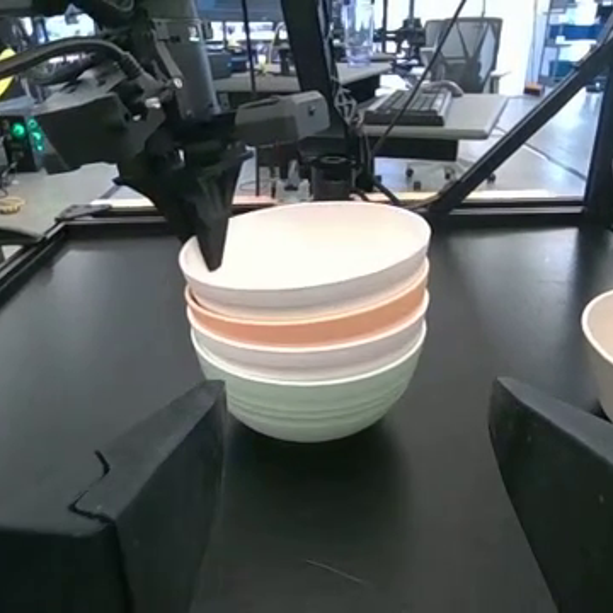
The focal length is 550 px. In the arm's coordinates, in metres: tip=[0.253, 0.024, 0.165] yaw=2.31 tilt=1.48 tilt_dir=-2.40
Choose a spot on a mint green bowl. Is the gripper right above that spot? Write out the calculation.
Mint green bowl: at (307, 406)
Spot straight below the gripper: below the picture
Error right in the picture ≈ -0.016 m
Error up in the picture ≈ 0.153 m
Picture right, in the arm's axes = (cos(yaw), sin(yaw)) = (cos(2.31), sin(2.31)) = (-0.674, 0.739)
Picture up, in the arm's axes = (-sin(yaw), cos(yaw)) = (-0.739, -0.674)
Move = error right × picture right + error up × picture up = -0.016 × (-0.674, 0.739) + 0.153 × (-0.739, -0.674) = (-0.102, -0.115) m
New position = tip + move = (0.253, 0.024) + (-0.102, -0.115) = (0.151, -0.091) m
Distance to move = √((-0.102)² + (-0.115)²) = 0.154 m
Lined up (within 0.02 m)? 0.154 ≥ 0.02, so no
